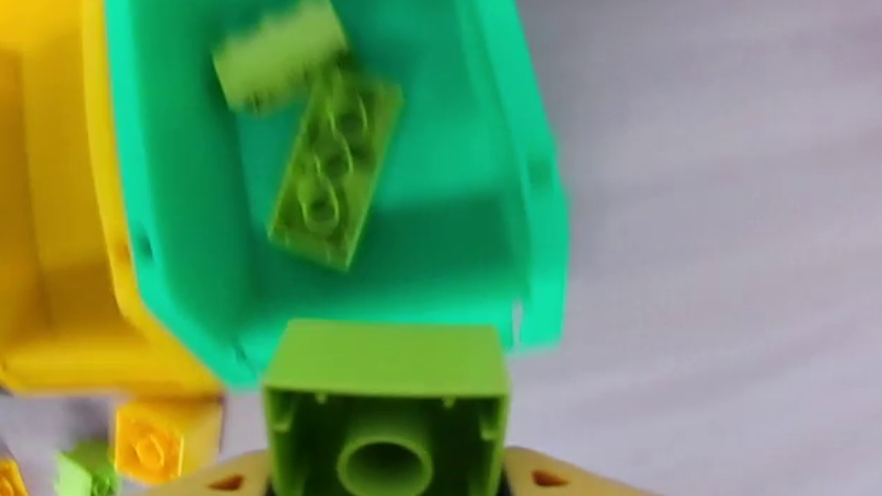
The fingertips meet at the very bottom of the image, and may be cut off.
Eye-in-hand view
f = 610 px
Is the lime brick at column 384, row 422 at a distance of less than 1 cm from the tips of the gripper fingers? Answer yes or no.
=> No
